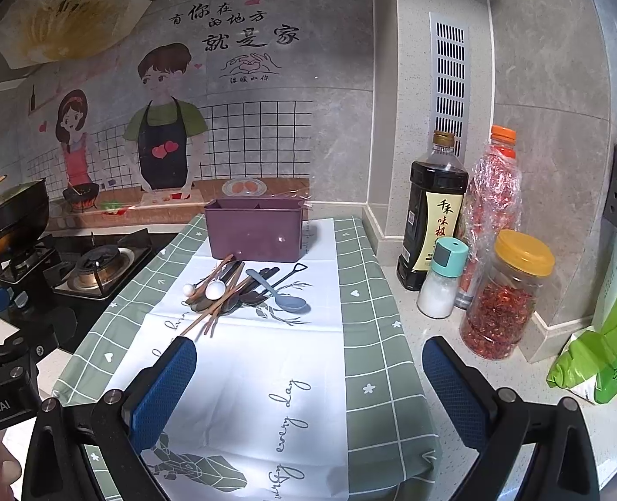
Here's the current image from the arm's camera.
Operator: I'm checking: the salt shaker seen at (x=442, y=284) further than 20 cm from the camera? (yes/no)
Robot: Yes.
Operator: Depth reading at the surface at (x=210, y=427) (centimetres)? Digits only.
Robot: 21.5
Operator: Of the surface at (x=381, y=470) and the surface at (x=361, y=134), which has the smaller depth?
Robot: surface at (x=381, y=470)
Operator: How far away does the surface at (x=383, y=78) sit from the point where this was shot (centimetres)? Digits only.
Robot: 45.2
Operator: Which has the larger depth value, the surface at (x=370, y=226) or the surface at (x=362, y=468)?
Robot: surface at (x=370, y=226)
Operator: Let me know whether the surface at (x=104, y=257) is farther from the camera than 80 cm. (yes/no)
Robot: No.
